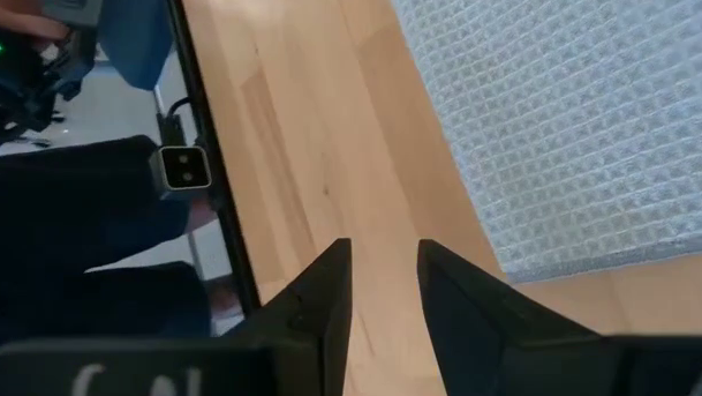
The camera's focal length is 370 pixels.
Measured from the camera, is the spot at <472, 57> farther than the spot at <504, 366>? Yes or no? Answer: yes
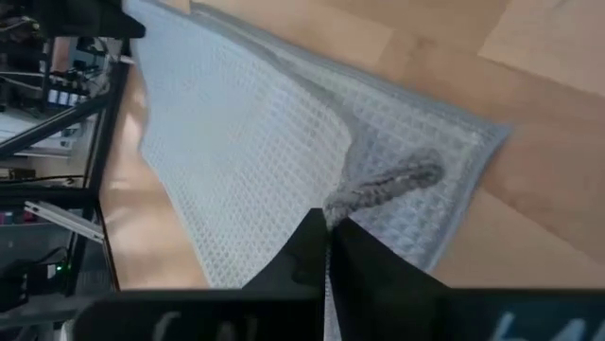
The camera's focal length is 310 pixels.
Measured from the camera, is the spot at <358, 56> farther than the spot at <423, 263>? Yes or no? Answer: yes
